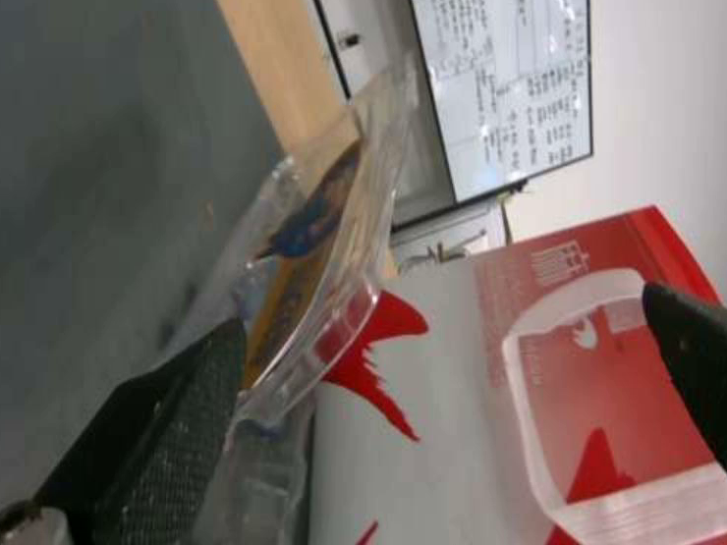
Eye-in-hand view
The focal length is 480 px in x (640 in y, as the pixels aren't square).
How far away does the surface at (291, 23) sit from the point where this was shot?
Answer:
51.5 centimetres
I want to know how far the surface at (534, 182) is from the camera.
Answer:
302.8 centimetres
Determine the distance from the surface at (646, 506) to the surface at (534, 182).
Answer:
302.7 centimetres
What is the range offset of the surface at (573, 83) behind the surface at (588, 418)?
Answer:
234.7 centimetres
What depth does the camera see the surface at (646, 506) at?
Answer:
20.9 centimetres
Looking at this photo, what's the depth of the surface at (75, 503)?
Answer:
7.0 centimetres
How far away does the surface at (601, 122) sit from the point where this was shot?
Answer:
276.2 centimetres
From the surface at (588, 418), how far is the surface at (291, 23)?
Answer:
41.4 centimetres
